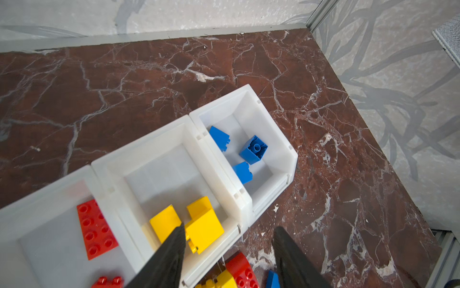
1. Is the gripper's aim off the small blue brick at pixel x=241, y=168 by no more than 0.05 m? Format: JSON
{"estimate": false}
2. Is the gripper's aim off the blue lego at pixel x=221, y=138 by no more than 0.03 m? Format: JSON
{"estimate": false}
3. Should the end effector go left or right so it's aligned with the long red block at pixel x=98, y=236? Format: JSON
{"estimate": "left"}
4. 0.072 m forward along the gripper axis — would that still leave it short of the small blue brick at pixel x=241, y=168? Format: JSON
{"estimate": true}
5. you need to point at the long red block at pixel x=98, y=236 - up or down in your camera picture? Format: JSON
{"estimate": "down"}
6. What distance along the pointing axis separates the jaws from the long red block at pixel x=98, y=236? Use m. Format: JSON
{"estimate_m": 0.071}
